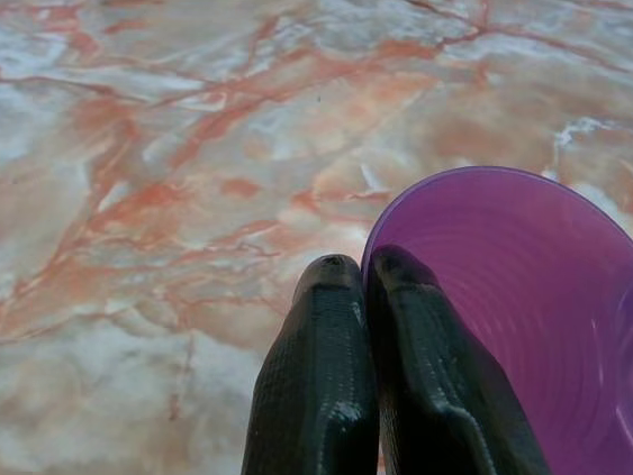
Find the depth of the point at (x=607, y=255).
A: 11.4cm B: 19.6cm
A: 11.4cm
Find the depth of the point at (x=73, y=133).
A: 61.6cm B: 34.6cm C: 10.9cm D: 19.4cm
B: 34.6cm
Find the depth of the point at (x=536, y=258).
A: 8.3cm B: 12.9cm C: 20.0cm
B: 12.9cm
Find the depth of the point at (x=516, y=264).
A: 13.2cm B: 19.9cm
A: 13.2cm
Find the depth of the point at (x=372, y=202).
A: 141.0cm B: 65.6cm C: 30.5cm D: 303.2cm
C: 30.5cm
Find the depth of the point at (x=301, y=165).
A: 69.4cm B: 32.8cm
B: 32.8cm
Can you tell if the point at (x=594, y=153) is more than 10cm away from the camera?
A: Yes B: No
A: Yes
If you stretched a string from the point at (x=536, y=258) straight to the point at (x=607, y=255), how long would it be?
1.8cm
